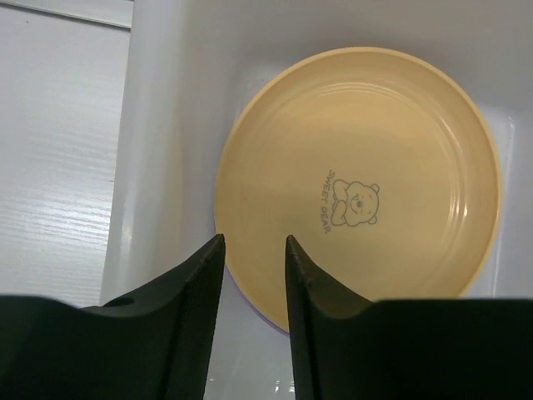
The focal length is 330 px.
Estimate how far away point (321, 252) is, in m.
0.243
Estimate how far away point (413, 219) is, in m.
0.254
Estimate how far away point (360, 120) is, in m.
0.246
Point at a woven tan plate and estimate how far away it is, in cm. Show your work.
Location: (361, 154)
Endpoints: (215, 209), (494, 153)
Size in the image = √((494 - 215)² + (209 - 153)²) = 285 px
Actual size ≈ 19.7 cm
Distance from the camera = focal length × actual size / size in the image = 330 × 19.7 / 285 = 22.8 cm
